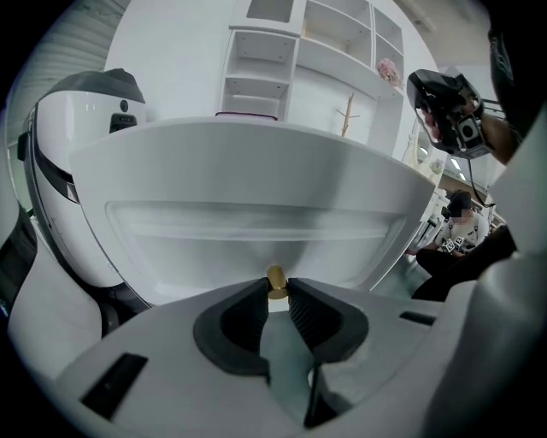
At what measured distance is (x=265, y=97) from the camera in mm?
561

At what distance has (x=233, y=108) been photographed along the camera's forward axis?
566mm

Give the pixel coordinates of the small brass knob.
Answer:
(276, 278)

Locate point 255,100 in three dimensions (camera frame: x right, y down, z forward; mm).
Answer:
(-111, -642, 562)

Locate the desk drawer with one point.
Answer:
(257, 172)

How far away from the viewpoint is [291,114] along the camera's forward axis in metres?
0.630

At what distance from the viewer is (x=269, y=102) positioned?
0.577m

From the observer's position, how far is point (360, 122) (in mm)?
687

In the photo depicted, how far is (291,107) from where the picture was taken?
609mm

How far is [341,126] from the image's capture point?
0.693 metres

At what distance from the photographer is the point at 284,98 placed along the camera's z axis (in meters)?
0.470
